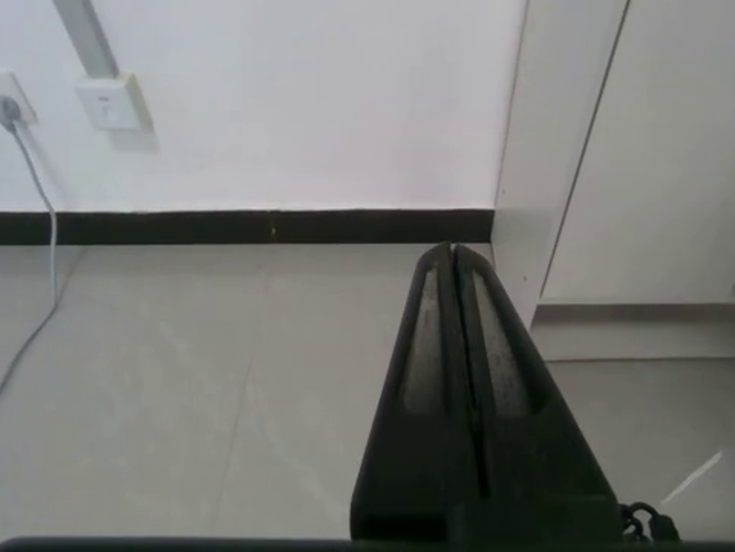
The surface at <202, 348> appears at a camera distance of 0.688 metres.
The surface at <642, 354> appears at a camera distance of 0.630 metres.
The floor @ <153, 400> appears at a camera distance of 0.641 metres.
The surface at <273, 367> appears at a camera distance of 0.662 metres.
